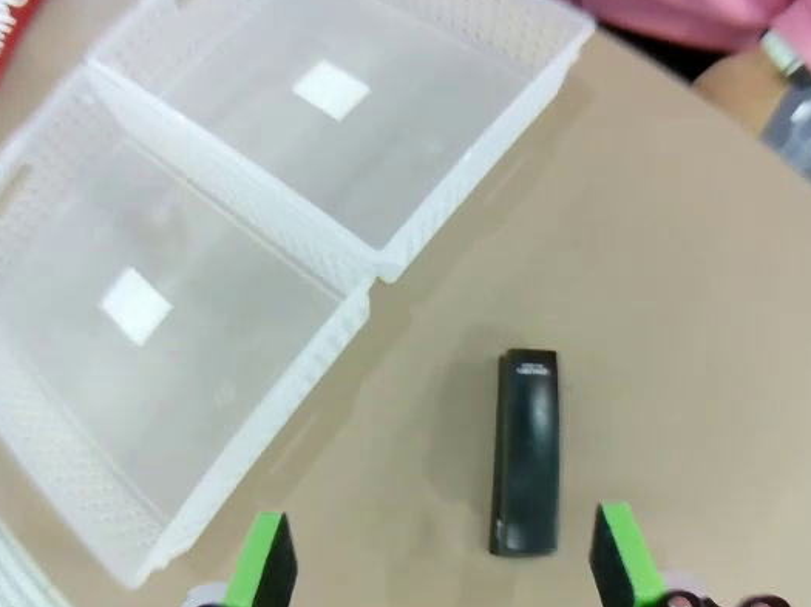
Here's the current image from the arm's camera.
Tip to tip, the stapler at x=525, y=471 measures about eleven centimetres.
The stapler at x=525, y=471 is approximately three centimetres in width.
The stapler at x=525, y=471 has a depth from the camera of twenty-eight centimetres.
